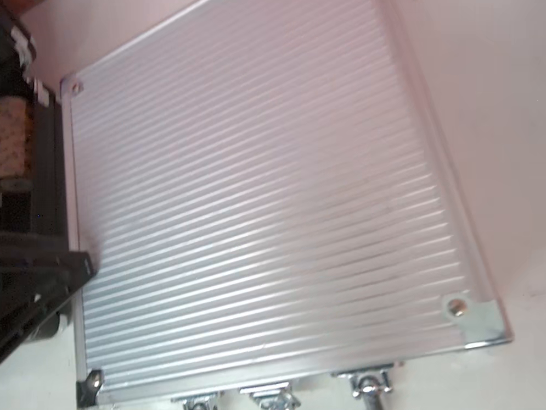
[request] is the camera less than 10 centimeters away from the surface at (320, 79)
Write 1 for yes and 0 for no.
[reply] 0
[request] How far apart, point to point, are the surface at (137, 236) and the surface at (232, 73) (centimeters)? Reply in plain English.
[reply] The vector from the surface at (137, 236) to the surface at (232, 73) has a length of 10.5 centimeters.
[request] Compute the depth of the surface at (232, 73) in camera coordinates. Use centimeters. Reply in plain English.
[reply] Looking through the camera, the surface at (232, 73) is about 22.2 centimeters away.
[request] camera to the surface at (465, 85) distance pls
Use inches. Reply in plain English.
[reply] Looking through the camera, the surface at (465, 85) is about 9.6 inches away.
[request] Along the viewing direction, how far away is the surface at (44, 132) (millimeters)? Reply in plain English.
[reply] The z-distance from the camera to the surface at (44, 132) is 310 millimeters.
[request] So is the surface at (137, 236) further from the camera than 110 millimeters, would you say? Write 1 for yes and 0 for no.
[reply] 1
